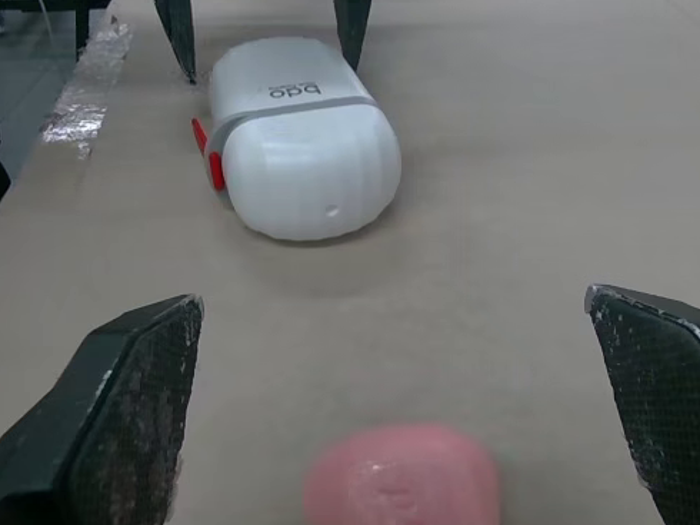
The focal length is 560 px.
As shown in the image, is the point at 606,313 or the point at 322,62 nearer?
the point at 606,313

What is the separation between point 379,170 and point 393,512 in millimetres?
128

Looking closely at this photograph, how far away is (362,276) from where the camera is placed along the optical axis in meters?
0.22

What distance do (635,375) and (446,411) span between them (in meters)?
0.10

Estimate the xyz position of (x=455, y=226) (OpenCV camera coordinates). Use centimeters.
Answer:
(4.5, -1.5, 24.2)

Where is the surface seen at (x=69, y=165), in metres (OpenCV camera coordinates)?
(-0.135, -0.047, 0.270)

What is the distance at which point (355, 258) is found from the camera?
0.749 ft

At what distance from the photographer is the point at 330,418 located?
0.18 meters

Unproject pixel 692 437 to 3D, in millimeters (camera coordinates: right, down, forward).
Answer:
(43, 22, 71)

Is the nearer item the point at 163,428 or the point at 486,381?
the point at 163,428

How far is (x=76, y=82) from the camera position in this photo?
12.72 inches

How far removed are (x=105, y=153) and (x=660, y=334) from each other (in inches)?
10.41

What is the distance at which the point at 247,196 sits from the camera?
213mm

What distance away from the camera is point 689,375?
72 mm

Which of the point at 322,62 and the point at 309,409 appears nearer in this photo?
the point at 309,409

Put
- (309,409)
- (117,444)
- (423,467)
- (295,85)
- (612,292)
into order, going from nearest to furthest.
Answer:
(117,444)
(612,292)
(423,467)
(309,409)
(295,85)

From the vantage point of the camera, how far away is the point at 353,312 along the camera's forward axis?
8.22 inches

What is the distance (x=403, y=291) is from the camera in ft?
0.71

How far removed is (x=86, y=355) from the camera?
0.07 m

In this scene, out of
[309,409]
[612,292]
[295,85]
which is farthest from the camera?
[295,85]

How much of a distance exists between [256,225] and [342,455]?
0.349 feet

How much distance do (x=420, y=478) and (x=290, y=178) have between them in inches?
4.61

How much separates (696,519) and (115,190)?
0.25 meters
